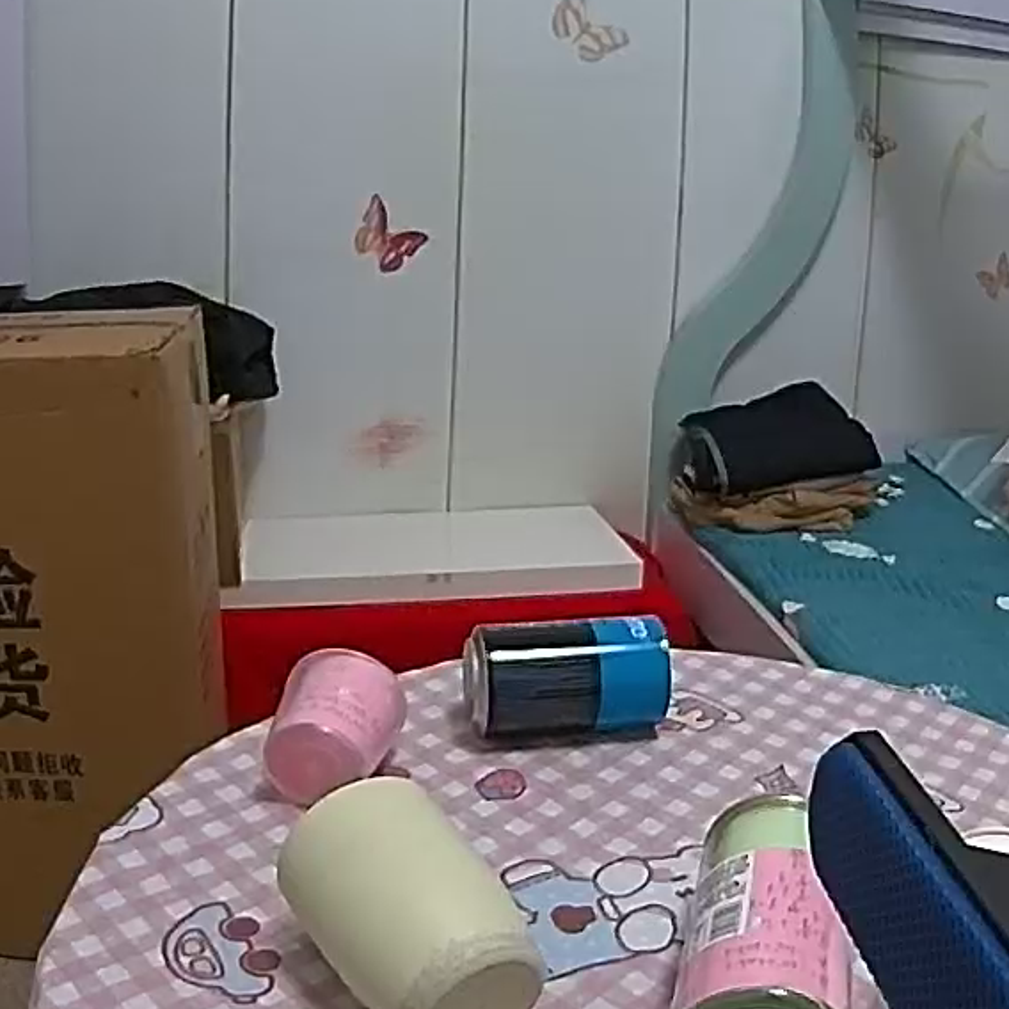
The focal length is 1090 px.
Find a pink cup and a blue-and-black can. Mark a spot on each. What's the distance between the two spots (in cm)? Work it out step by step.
Pink cup: pixel (340, 715), depth ≈ 54.1 cm
Blue-and-black can: pixel (546, 683), depth ≈ 58.4 cm
Difference in the image plane ≈ 11.1 cm
Depth difference = 58.4 − 54.1 = 4.3 cm
Total distance = √(difference in the image plane² + depth difference²) = √(11.1² + 4.3²) = 11.9 cm
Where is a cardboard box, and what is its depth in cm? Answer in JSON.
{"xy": [13, 482], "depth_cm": 114.0}
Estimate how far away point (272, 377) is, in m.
1.760
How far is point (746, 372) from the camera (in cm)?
193.6
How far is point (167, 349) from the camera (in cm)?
116.1
